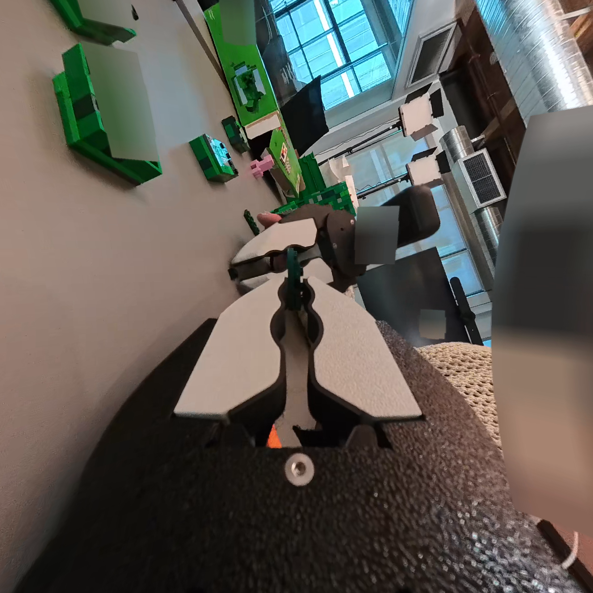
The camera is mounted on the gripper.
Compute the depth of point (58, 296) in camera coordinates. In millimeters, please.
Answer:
~76mm.
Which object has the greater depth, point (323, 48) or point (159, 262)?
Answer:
Point (323, 48).
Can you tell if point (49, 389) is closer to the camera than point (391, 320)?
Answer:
Yes.
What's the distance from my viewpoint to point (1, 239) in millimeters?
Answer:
~68mm.
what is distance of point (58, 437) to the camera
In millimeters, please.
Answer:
~65mm.
